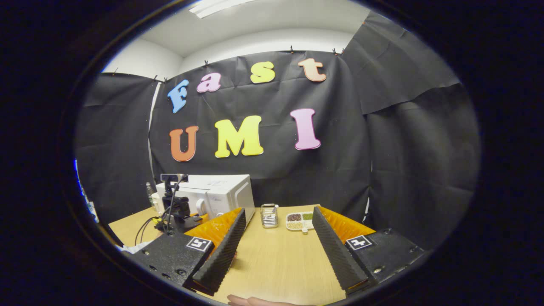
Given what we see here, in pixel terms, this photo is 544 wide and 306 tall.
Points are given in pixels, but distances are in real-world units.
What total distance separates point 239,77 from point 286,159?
799mm

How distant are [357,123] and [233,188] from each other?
835mm

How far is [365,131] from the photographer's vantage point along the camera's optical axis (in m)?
0.729

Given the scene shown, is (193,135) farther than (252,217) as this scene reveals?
Yes

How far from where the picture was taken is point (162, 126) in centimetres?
83.9

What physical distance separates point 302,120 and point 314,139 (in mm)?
155

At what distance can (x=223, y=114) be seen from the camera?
906mm

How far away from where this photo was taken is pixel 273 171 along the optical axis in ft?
2.817

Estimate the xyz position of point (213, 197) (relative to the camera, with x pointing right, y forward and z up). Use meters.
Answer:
(-0.216, 0.431, -0.168)

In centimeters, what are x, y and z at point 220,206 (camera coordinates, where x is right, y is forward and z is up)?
(-19.1, 43.0, -20.5)

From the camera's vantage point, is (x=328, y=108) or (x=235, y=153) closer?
(x=328, y=108)

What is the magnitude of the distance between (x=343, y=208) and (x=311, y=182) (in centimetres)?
32.2

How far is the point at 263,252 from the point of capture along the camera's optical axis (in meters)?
0.362

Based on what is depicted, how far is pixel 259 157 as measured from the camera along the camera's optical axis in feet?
2.873

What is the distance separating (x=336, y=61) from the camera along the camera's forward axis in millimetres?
739

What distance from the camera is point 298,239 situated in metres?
0.428

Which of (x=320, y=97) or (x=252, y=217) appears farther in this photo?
(x=320, y=97)

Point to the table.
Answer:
(276, 263)
